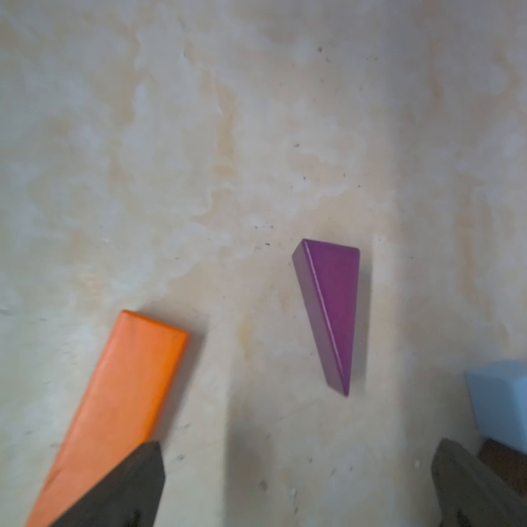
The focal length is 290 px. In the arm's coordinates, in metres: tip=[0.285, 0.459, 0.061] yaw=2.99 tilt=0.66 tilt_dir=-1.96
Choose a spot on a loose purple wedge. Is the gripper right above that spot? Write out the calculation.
Loose purple wedge: pixel (329, 314)
Spot straight below the gripper: (285, 412)
Gap right in the image ≈ 0.016 m
Gap up in the image ≈ 0.042 m
Image right, in the arm's axes = (cos(yaw), sin(yaw)) = (cos(2.99), sin(2.99)) = (-0.989, 0.151)
Image up, in the arm's axes = (-sin(yaw), cos(yaw)) = (-0.151, -0.989)
Move = gap right × image right + gap up × image up = 0.016 × (-0.989, 0.151) + 0.042 × (-0.151, -0.989) = (-0.022, -0.039) m
Goal = tip + move = (0.285, 0.459) + (-0.022, -0.039) = (0.263, 0.420) m
Distance to move = √((-0.022)² + (-0.039)²) = 0.045 m
Lined up (within 0.02 m)? 0.045 ≥ 0.02, so no
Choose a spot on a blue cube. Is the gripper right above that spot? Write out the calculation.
Blue cube: pixel (521, 406)
Spot straight below the gripper: (285, 412)
Gap right in the image ≈ 0.100 m
Gap up in the image ≈ 0.006 m
Image right, in the arm's axes = (cos(yaw), sin(yaw)) = (cos(2.99), sin(2.99)) = (-0.989, 0.151)
Image up, in the arm's axes = (-sin(yaw), cos(yaw)) = (-0.151, -0.989)
Move = gap right × image right + gap up × image up = 0.100 × (-0.989, 0.151) + 0.006 × (-0.151, -0.989) = (-0.100, 0.009) m
Goal = tip + move = (0.285, 0.459) + (-0.100, 0.009) = (0.185, 0.468) m
Distance to move = √((-0.100)² + 0.009²) = 0.100 m
Lined up (within 0.02 m)? 0.100 ≥ 0.02, so no
